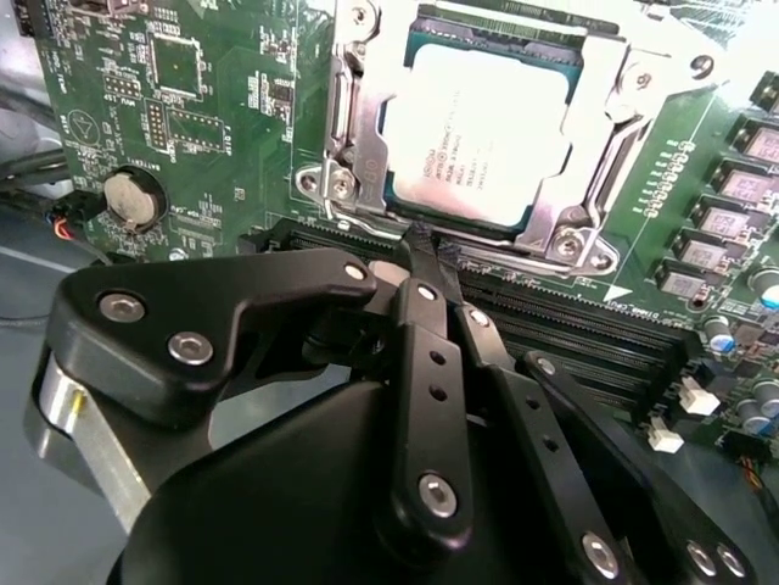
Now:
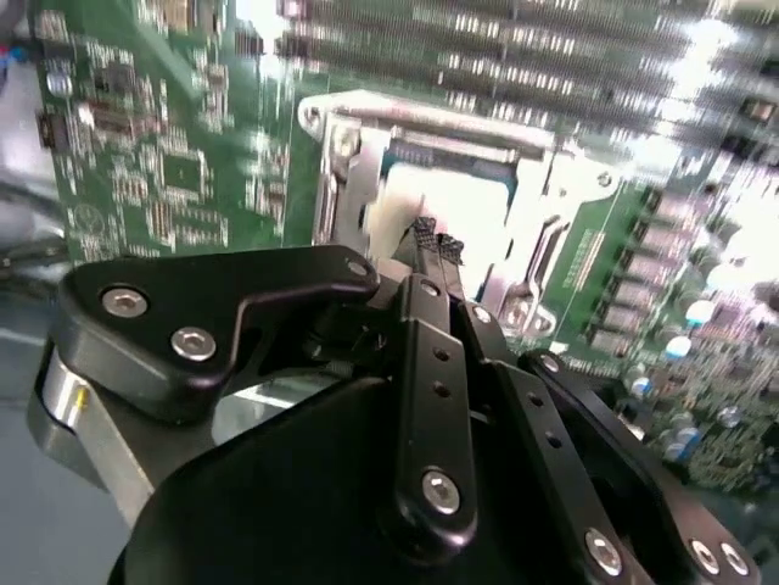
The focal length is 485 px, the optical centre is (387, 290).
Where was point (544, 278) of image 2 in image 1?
[609, 200]
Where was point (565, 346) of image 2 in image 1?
[627, 291]
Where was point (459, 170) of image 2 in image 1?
[505, 54]
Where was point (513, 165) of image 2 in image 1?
[577, 46]
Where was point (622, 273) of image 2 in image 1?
[714, 196]
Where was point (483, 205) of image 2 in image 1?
[534, 103]
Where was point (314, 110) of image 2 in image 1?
out of view
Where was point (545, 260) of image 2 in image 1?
[612, 175]
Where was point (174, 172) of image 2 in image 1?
[168, 66]
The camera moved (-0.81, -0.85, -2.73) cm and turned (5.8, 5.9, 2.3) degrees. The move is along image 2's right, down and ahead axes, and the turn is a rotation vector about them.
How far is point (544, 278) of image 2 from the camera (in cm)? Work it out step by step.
Same point in image 1: (609, 200)
Lens distortion: small
Corrected for the turn = (609, 200) rotated by (-5.8, -5.9, -2.3) degrees = (546, 245)
Shift in y = 245 - 278 = -33 px
Pixels from centre = 245 - 290 = -45 px
Depth = (focal length · move down - pixels from centre · move ahead) / shift = (485 · (-0.85) - (-45) · (-2.73)) / (-33) = (-412.25 - 122.85) / (-33) = -535.1 / (-33) = 16.2 cm
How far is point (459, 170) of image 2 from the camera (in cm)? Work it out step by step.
Same point in image 1: (505, 54)
Lens distortion: small
Corrected for the turn = (505, 54) rotated by (-5.8, -5.9, -2.3) degrees = (441, 112)
Shift in y = 112 - 170 = -58 px
Pixels from centre = 112 - 290 = -178 px
Depth = (focal length · move down - pixels from centre · move ahead) / shift = (485 · (-0.85) - (-178) · (-2.73)) / (-58) = (-412.25 - 485.94) / (-58) = -898.19 / (-58) = 15.5 cm
